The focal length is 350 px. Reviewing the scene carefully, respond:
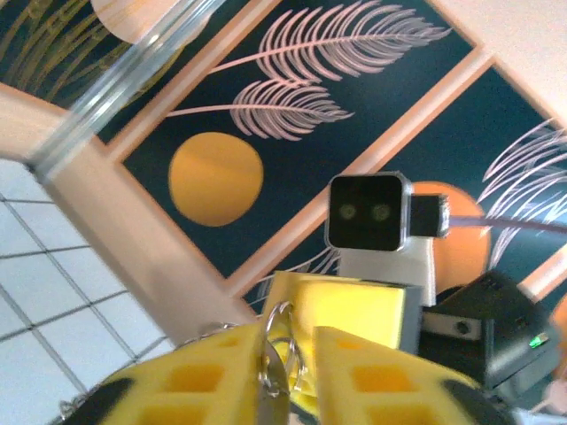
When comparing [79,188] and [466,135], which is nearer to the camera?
[466,135]

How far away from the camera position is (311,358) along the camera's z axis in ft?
0.339

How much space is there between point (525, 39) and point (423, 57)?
171 mm

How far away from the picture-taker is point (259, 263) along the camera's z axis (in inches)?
25.56

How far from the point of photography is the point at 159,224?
0.669 m

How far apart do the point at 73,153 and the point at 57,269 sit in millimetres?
294

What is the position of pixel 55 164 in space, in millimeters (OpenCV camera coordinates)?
(-441, -98, 676)

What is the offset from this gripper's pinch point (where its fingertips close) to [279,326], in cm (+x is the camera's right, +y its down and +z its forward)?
(-0.2, -0.1, 0.9)

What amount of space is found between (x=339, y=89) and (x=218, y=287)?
0.425 meters

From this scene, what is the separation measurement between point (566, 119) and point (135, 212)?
78.4 centimetres

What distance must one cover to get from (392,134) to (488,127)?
0.532ft

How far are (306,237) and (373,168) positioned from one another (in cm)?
17.3

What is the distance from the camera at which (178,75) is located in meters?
0.665

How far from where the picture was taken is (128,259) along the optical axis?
67.5 centimetres

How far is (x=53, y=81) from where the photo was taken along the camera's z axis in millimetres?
571

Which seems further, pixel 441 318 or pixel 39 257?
pixel 39 257

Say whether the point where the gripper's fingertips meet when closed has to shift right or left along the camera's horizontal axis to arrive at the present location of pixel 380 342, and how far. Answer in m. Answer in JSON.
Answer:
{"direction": "right", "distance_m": 0.028}

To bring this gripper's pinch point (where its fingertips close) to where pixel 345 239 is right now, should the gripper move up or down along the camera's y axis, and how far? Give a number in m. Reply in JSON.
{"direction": "up", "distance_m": 0.021}

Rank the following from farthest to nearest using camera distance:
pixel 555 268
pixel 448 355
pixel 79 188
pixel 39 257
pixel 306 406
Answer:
1. pixel 79 188
2. pixel 555 268
3. pixel 39 257
4. pixel 448 355
5. pixel 306 406

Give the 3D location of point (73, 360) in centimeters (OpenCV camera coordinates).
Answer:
(-24.1, 16.9, 40.0)

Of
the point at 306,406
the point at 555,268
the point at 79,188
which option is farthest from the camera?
the point at 79,188

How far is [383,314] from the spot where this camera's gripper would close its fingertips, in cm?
3.3

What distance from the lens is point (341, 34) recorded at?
0.629 metres

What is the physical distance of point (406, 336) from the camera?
4.55 inches

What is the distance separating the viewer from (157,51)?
649 millimetres

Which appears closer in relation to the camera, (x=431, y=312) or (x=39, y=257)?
(x=431, y=312)

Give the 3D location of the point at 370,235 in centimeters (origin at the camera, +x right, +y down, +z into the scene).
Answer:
(4.7, 1.1, 18.6)
